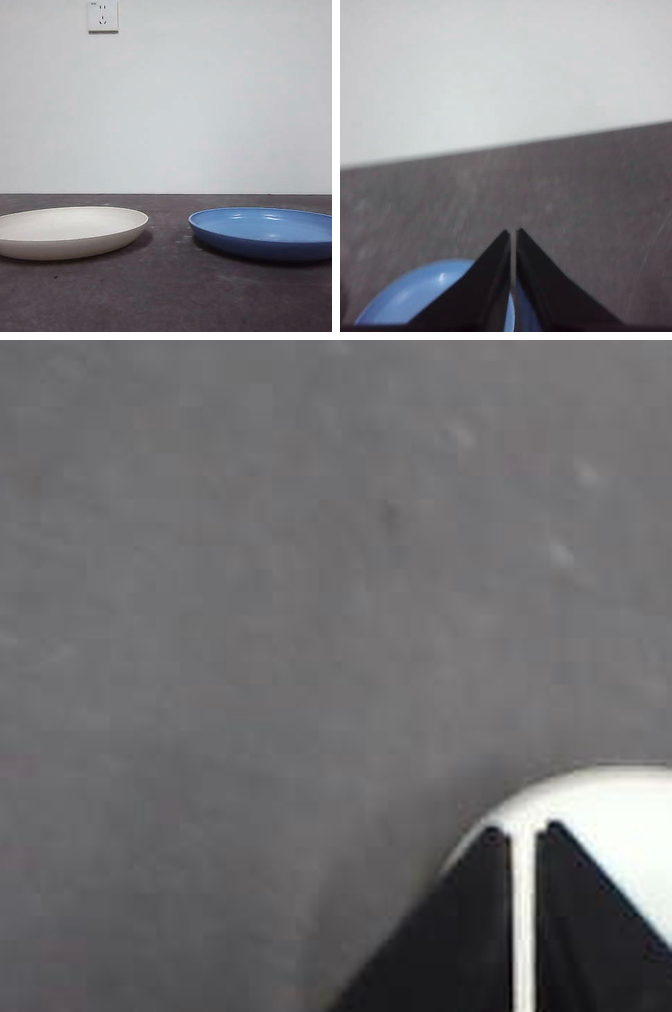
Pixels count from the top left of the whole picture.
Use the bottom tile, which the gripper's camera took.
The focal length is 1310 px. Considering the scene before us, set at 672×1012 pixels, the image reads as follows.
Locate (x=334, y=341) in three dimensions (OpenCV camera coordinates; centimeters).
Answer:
(-0.2, -15.8, 61.7)

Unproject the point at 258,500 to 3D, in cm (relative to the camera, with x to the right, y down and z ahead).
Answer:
(-3.0, -6.8, 51.2)

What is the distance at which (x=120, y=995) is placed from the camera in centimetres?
35.5

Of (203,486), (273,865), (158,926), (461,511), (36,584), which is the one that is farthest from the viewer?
(461,511)

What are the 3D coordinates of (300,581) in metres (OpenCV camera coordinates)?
(-0.013, -0.034, 0.486)

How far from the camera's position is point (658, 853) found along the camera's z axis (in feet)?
1.411

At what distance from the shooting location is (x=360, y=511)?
1.729 feet

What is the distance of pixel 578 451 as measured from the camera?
614 millimetres

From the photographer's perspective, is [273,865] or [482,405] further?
[482,405]

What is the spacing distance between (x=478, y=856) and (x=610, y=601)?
43.3cm

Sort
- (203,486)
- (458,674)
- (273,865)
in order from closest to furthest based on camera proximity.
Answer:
(273,865), (458,674), (203,486)

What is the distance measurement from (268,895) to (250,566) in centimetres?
14.0

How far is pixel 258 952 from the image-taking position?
37.5cm

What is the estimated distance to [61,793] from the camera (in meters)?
0.393

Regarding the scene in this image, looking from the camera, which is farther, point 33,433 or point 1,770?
point 33,433

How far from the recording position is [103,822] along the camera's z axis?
1.278ft

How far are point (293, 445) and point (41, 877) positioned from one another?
236mm

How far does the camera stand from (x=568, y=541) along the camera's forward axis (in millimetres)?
557

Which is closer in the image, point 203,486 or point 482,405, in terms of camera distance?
point 203,486

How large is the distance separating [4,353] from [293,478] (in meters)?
0.121

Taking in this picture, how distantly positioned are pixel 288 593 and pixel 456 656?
6.5cm

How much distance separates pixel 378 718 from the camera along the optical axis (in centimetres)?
45.1

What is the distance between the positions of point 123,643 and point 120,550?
45 millimetres
